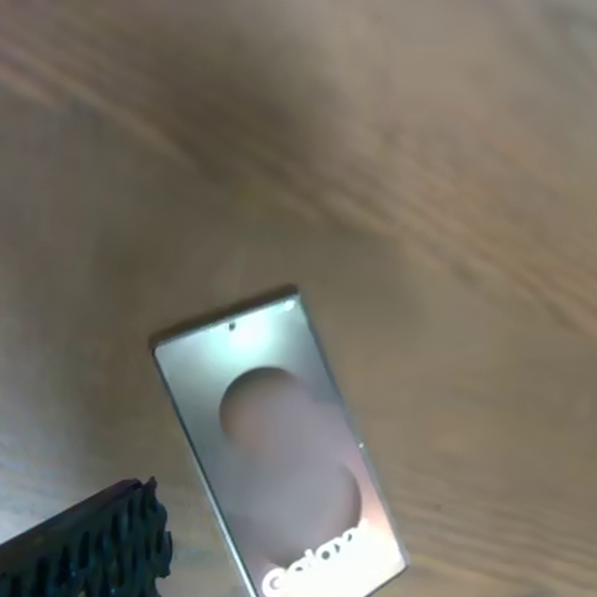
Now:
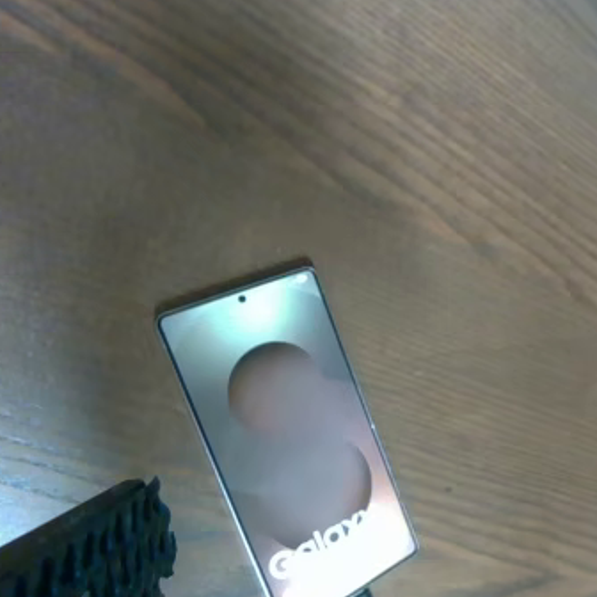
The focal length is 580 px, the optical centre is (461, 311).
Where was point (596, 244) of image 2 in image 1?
[575, 266]
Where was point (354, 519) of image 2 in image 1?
[345, 537]
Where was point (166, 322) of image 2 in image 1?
[159, 351]
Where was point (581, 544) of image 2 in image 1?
[572, 560]
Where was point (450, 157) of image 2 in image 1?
[430, 188]
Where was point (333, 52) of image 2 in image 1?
[316, 94]
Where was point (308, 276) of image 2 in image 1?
[295, 303]
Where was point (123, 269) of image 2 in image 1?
[119, 302]
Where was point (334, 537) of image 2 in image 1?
[326, 555]
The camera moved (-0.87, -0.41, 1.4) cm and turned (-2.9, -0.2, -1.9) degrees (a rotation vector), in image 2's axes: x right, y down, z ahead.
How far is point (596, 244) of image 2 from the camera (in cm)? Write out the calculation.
Match in image 1: (575, 266)
Lens distortion: small
With the camera's turn undone = (575, 266) rotated by (2.9, 0.2, 1.9) degrees = (580, 240)
Shift in x = 580 - 596 = -16 px
Pixels from centre = 580 - 461 = 119 px
Depth = (focal length × move right - pixels from centre × move ahead) / shift = (580 × (-0.87) - 119 × 1.4) / (-16) = (-504.6 - 166.6) / (-16) = -671.2 / (-16) = 42.0 cm
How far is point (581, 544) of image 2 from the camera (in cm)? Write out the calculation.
Match in image 1: (572, 560)
Lens distortion: small
With the camera's turn undone = (572, 560) rotated by (2.9, 0.2, 1.9) degrees = (564, 530)
Shift in x = 564 - 581 = -17 px
Pixels from centre = 564 - 461 = 103 px
Depth = (focal length × move right - pixels from centre × move ahead) / shift = (580 × (-0.87) - 103 × 1.4) / (-17) = (-504.6 - 144.2) / (-17) = -648.8 / (-17) = 38.2 cm
